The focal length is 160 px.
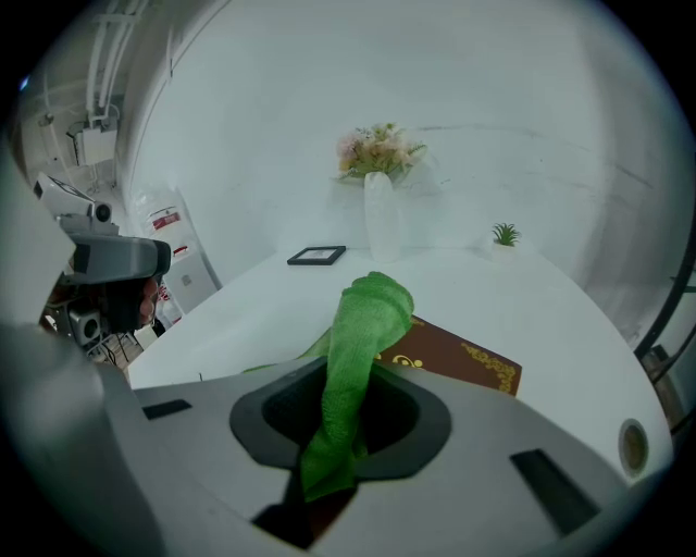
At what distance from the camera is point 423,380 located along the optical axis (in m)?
0.065

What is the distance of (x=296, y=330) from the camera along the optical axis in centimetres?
25.1

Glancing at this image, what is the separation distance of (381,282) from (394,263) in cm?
30.4

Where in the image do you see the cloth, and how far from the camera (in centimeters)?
[364,325], 8.3 centimeters

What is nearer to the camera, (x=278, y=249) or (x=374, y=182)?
(x=374, y=182)

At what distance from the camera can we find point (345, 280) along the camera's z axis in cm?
36.1

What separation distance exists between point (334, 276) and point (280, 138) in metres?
0.476

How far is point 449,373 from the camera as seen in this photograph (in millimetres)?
102

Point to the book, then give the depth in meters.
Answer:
(462,366), 0.104 meters

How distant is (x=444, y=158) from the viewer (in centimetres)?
31.1

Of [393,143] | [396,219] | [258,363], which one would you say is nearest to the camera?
[258,363]

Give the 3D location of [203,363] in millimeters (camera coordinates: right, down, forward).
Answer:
(-237, 145, 201)

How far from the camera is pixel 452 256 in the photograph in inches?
14.56

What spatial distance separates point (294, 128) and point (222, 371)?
61.6 cm

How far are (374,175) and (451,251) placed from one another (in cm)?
27.7

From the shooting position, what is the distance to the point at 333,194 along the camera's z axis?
455mm

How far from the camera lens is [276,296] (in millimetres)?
348

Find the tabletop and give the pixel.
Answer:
(544, 293)

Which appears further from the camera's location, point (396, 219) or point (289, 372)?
point (396, 219)

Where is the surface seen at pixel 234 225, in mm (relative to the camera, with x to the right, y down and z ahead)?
(-529, -238, 664)
